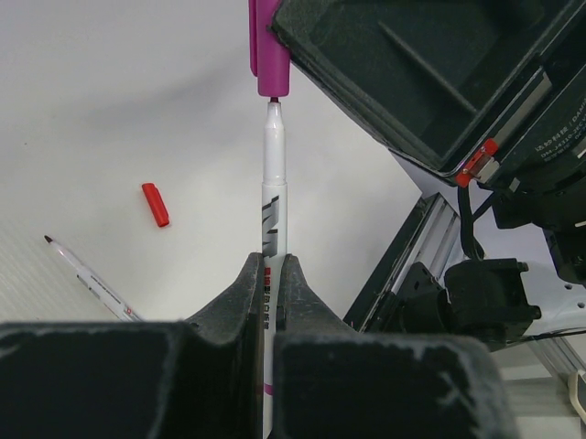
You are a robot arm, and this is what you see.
Operator: Using depth, how far is pixel column 355, row 175 from pixel column 481, row 359, in inches?
Robot: 20.4
Operator: How far is pixel column 355, row 175 from me, looking through this camera, in inches?
Robot: 21.2
Operator: distance camera pixel column 481, row 359
Give it in inches.
Robot: 1.3
Operator: From pixel column 314, row 32, how far is pixel column 156, row 240, in inches?
Robot: 10.1
Operator: 7.4 inches: is pixel column 314, row 32 farther than that from the camera? Answer yes or no.
Robot: No.
Operator: Is pixel column 422, row 145 in front of pixel column 156, row 240, as seen from the camera? Answer yes or no.
Robot: Yes.
